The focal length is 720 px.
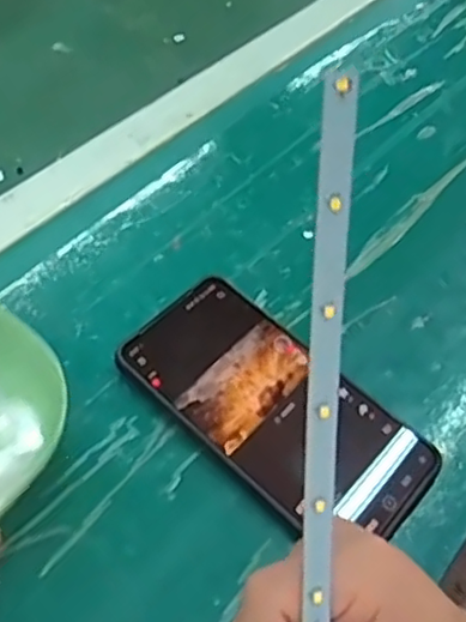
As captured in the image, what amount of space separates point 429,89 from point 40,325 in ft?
1.144

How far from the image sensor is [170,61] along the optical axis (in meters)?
0.578

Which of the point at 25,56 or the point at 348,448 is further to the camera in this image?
the point at 25,56

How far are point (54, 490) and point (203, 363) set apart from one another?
0.092m

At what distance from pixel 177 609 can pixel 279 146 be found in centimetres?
30.3

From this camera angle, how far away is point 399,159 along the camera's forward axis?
494 millimetres

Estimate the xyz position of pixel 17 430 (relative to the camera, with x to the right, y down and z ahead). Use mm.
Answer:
(-97, 53, 346)

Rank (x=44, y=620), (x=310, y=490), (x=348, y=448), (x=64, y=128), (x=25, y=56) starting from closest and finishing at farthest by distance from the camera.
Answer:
(x=310, y=490) → (x=44, y=620) → (x=348, y=448) → (x=64, y=128) → (x=25, y=56)

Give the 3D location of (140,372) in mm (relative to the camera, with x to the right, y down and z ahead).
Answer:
(-47, 30, 387)

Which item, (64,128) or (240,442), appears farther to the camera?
(64,128)

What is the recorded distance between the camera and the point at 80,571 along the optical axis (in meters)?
0.347

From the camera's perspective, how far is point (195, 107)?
1.727ft

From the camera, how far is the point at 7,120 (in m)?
0.540

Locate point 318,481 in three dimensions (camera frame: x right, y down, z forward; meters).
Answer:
(0.028, 0.054, 0.239)

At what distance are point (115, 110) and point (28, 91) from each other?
0.081 m

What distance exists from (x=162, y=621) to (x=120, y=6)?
0.516 m

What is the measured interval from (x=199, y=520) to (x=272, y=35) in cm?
41.5

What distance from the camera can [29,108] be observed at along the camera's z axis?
548 millimetres

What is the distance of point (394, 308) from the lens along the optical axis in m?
0.425

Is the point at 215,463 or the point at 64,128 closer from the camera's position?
the point at 215,463

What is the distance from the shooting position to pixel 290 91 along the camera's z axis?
0.529 metres

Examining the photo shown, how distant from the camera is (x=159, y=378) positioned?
1.258ft

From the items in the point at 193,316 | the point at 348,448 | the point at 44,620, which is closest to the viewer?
the point at 44,620
